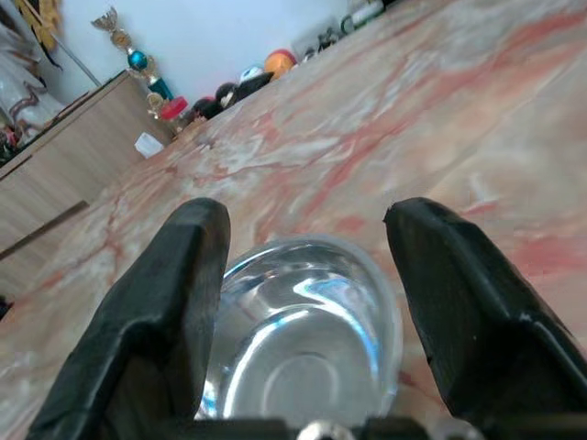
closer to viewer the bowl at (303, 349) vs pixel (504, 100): The bowl at (303, 349).
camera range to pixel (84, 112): 905 millimetres.
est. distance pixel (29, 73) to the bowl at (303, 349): 1393 millimetres.
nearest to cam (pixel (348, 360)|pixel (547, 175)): Pixel (348, 360).
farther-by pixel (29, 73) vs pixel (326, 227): 888 millimetres.
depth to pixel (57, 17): 1136 millimetres.
